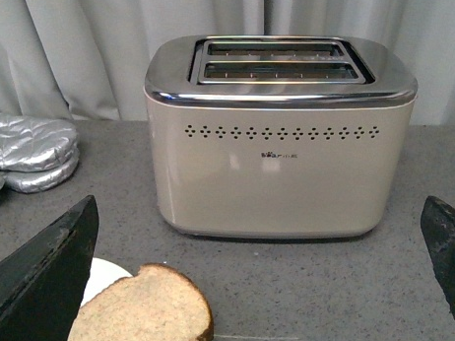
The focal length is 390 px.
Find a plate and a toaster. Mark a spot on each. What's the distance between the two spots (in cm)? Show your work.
Plate: at (104, 271), depth ≈ 37.0 cm
Toaster: at (277, 132), depth ≈ 33.7 cm
Gap in the image plane ≈ 20.7 cm
Depth gap = 37.0 − 33.7 = 3.3 cm
Distance = √(gap in the image plane² + depth gap²) = √(20.7² + 3.3²) = 21.0 cm
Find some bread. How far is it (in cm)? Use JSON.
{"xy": [155, 309], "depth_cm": 32.4}
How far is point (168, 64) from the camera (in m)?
0.383
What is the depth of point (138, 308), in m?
0.327
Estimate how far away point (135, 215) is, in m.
0.459
